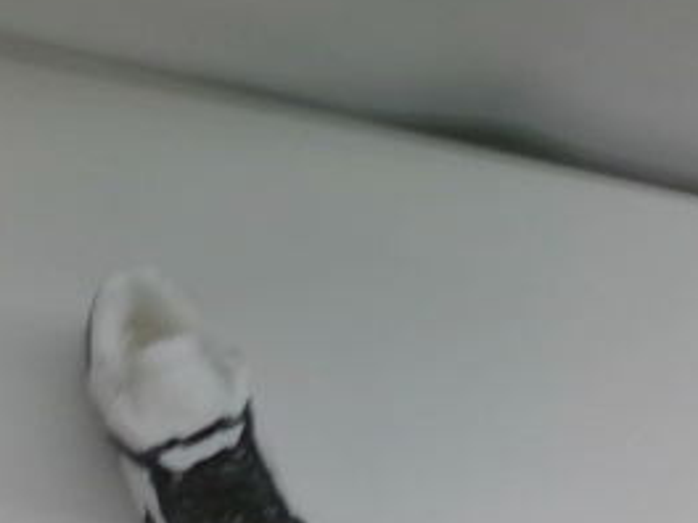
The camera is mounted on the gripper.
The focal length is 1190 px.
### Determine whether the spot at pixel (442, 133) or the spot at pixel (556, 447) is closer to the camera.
spot at pixel (556, 447)

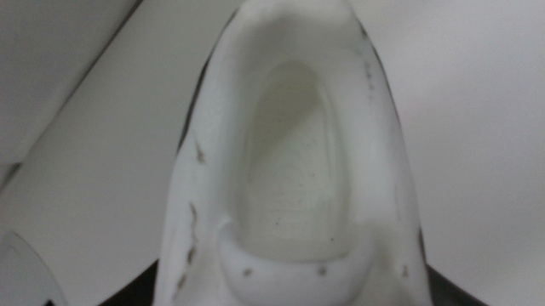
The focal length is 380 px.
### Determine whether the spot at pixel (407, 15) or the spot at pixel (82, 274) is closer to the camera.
spot at pixel (407, 15)

